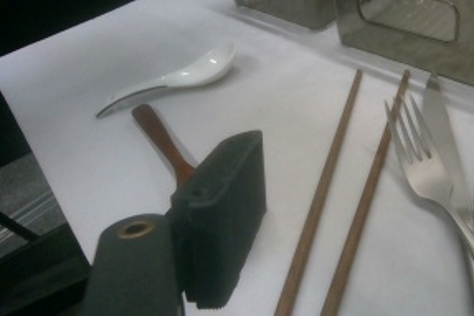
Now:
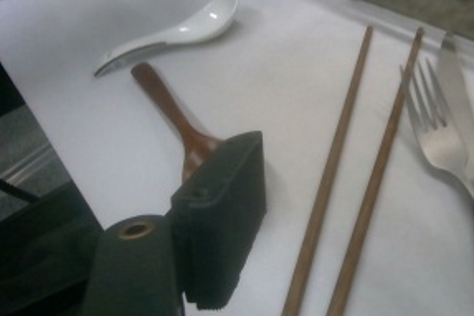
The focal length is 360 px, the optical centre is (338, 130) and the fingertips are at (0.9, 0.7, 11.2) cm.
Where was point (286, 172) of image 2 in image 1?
[276, 206]
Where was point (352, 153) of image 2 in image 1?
[340, 184]
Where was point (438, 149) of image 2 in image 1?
[423, 179]
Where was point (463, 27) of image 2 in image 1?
[446, 69]
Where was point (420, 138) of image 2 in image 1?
[406, 169]
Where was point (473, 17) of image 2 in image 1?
[455, 60]
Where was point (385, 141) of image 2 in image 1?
[372, 173]
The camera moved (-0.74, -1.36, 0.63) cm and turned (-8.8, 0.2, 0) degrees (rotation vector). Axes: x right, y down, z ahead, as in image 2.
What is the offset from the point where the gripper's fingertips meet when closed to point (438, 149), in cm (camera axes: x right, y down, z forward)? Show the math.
Same point in image 1: (423, 179)
Lens distortion: small
With the camera's turn undone = (423, 179) rotated by (8.8, -0.2, 0) degrees = (421, 123)
Disparity in y = 123 − 149 = -26 px
Pixels from centre = 123 − 130 = -7 px
Depth = (focal length × move down − pixels from centre × move ahead) / disparity = (360 × (-1.36) − (-7) × 0.63) / (-26) = (-489.6 − (-4.41)) / (-26) = -485.19 / (-26) = 18.7 cm
Right of the camera = (x − centre x) × depth / focal length = (438 − 338) × 18.7 / 360 = 5.2 cm
Down from the camera = (y − centre y) × depth / focal length = (149 − 130) × 18.7 / 360 = 1.0 cm
Offset = (right, down, depth) − fingertips = (5.2, 1.0, 18.7) − (0.9, 0.7, 11.2) = (4.3, 0.3, 7.5) cm
If I closed now, would that point be between the fingertips? no
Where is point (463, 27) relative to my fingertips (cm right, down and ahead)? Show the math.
Same point in image 1: (446, 69)
Lens distortion: small
With the camera's turn undone = (446, 69) rotated by (8.8, -0.2, 0) degrees = (449, 10)
Disparity in y = 10 − 27 = -17 px
Pixels from centre = 10 − 130 = -120 px
Depth = (focal length × move down − pixels from centre × move ahead) / disparity = (360 × (-1.36) − (-120) × 0.63) / (-17) = (-489.6 − (-75.6)) / (-17) = -414 / (-17) = 24.4 cm
Right of the camera = (x − centre x) × depth / focal length = (463 − 338) × 24.4 / 360 = 8.5 cm
Down from the camera = (y − centre y) × depth / focal length = (27 − 130) × 24.4 / 360 = -7.0 cm
Offset = (right, down, depth) − fingertips = (8.5, -7.0, 24.4) − (0.9, 0.7, 11.2) = (7.6, -7.7, 13.2) cm
If I closed now, would that point be between the fingertips? no
